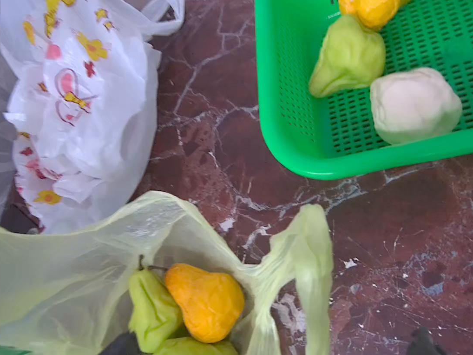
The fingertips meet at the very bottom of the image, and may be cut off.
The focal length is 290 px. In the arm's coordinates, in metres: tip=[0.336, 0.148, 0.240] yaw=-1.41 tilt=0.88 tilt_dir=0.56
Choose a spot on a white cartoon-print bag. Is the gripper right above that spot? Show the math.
White cartoon-print bag: at (80, 56)
Going straight down, the gripper lands at: (367, 306)
Error right in the picture ≈ -0.296 m
Error up in the picture ≈ 0.266 m
Picture right, in the arm's axes = (cos(yaw), sin(yaw)) = (cos(-1.41), sin(-1.41)) = (0.160, -0.987)
Picture up, in the arm's axes = (-sin(yaw), cos(yaw)) = (0.987, 0.160)
Move = error right · picture right + error up · picture up = -0.296 · (0.160, -0.987) + 0.266 · (0.987, 0.160) = (0.215, 0.335) m
Target = tip + move = (0.336, 0.148) + (0.215, 0.335) = (0.551, 0.483) m
Distance to move = √(0.215² + 0.335²) = 0.398 m
Lined up (within 0.02 m)? 0.398 ≥ 0.02, so no
